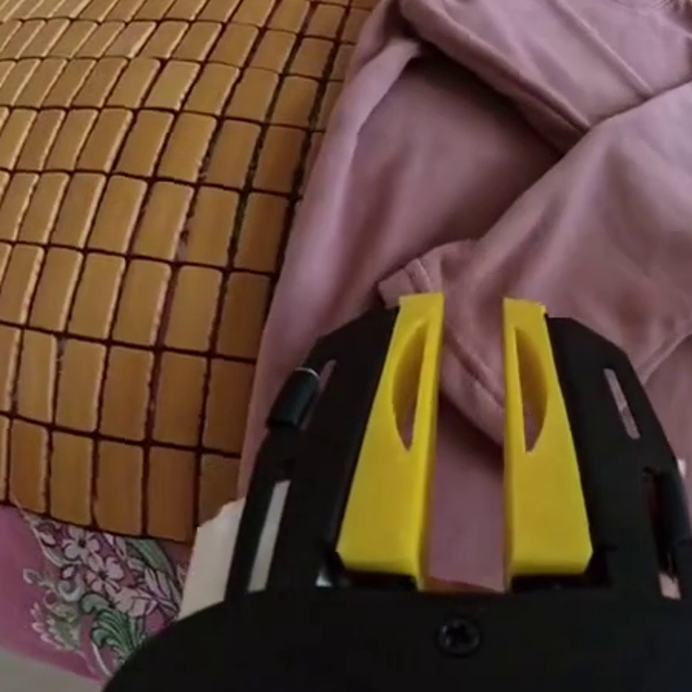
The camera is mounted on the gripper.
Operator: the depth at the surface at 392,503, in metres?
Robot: 0.072
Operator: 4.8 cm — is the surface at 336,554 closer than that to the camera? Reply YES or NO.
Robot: NO
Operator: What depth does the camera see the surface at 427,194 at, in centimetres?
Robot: 21.3
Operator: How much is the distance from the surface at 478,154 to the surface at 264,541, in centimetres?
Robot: 22.2
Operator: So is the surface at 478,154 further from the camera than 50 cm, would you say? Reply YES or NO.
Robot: NO
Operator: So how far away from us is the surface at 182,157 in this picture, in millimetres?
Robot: 212
